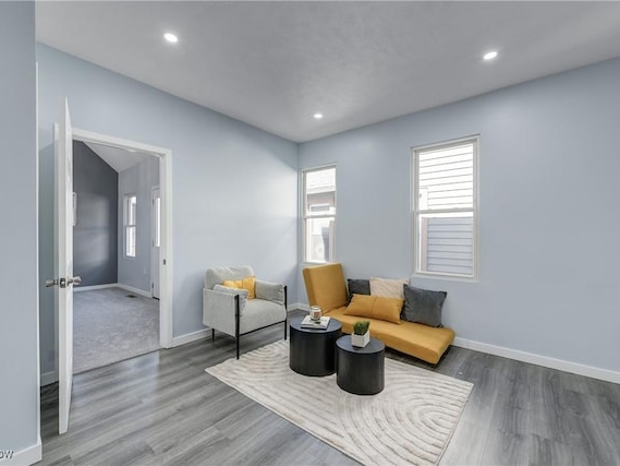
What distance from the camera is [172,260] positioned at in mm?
3332

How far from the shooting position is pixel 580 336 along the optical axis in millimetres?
2850

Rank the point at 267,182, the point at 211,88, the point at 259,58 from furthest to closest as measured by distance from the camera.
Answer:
1. the point at 267,182
2. the point at 211,88
3. the point at 259,58

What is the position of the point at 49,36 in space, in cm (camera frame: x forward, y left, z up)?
(230, 211, 159)

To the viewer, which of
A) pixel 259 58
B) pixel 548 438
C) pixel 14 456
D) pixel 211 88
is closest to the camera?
pixel 14 456

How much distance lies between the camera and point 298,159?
5.12 meters

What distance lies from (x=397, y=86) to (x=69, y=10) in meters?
2.87

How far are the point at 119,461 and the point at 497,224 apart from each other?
12.5ft

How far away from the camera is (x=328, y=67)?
2.77 metres

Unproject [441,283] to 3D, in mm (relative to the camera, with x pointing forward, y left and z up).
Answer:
(3608, -1587, -604)

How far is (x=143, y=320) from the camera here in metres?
4.27

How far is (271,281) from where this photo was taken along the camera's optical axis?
15.1 feet

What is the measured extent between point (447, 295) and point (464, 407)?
4.89ft

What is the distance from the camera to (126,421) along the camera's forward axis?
2.00 m

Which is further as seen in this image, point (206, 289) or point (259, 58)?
point (206, 289)

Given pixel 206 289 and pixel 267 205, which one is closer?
pixel 206 289

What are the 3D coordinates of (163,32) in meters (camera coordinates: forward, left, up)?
(2.26, 1.15, 1.57)

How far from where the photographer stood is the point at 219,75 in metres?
2.90

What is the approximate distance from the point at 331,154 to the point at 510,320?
319 cm

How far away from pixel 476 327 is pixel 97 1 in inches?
176

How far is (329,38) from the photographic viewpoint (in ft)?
7.77

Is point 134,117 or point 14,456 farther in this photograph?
point 134,117

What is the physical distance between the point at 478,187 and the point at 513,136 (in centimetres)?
59
